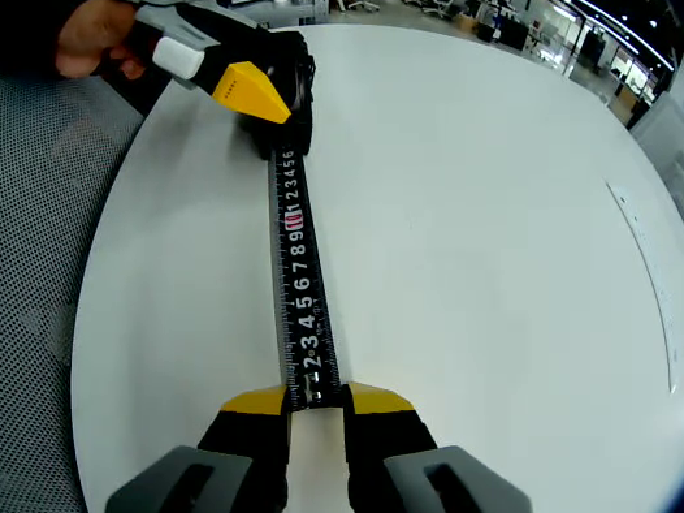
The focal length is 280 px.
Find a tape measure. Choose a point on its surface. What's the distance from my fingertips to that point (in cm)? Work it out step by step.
Where the fingertips would meet: pixel (317, 382), depth ≈ 12.5 cm
Tape measure: pixel (303, 319), depth ≈ 12.5 cm
Ahead = object depth - fingertip depth = 12.5 - 12.5 = 0.0 cm
Right of the fingertips ≈ -0.6 cm
Down from the fingertips ≈ -3.2 cm
Distance = sqrt(ahead^2 + right^2 + down^2) = sqrt(0.0^2 + (-0.6)^2 + (-3.2)^2) = 3.3 cm
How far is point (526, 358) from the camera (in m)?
0.121
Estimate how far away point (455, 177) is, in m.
0.187
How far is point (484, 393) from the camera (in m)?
0.116
